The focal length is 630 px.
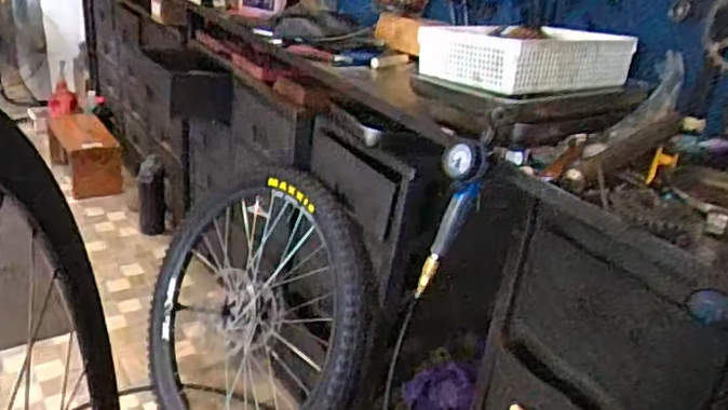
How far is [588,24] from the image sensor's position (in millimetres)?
1262

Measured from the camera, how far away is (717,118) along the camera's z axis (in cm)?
110.7

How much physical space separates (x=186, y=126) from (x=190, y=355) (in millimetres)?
785

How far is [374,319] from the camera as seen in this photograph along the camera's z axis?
4.330 ft

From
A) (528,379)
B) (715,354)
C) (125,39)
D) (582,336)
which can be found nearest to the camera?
(715,354)

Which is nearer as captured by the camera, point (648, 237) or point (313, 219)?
point (648, 237)

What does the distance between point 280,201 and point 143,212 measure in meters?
1.07

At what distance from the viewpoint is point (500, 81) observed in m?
0.99

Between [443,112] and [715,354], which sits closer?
[715,354]

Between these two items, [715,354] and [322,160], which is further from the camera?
[322,160]

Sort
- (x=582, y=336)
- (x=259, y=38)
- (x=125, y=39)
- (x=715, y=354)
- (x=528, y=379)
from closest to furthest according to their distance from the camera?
(x=715, y=354) < (x=582, y=336) < (x=528, y=379) < (x=259, y=38) < (x=125, y=39)

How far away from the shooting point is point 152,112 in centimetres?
229.2

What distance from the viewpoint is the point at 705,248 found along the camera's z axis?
0.87 metres

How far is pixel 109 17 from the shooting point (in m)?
2.64

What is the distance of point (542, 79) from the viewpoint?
40.06 inches

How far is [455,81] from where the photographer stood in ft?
3.51

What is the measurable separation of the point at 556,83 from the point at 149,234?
5.604 feet

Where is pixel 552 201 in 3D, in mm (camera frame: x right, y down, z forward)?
(272, -5, 916)

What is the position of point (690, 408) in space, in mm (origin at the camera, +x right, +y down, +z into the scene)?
(403, 251, 783)

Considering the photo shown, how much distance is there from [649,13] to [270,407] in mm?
1101

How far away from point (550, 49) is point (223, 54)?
3.502ft

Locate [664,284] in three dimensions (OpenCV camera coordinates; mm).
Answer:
(370, 98, 781)

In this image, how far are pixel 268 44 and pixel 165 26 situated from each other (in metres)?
0.62
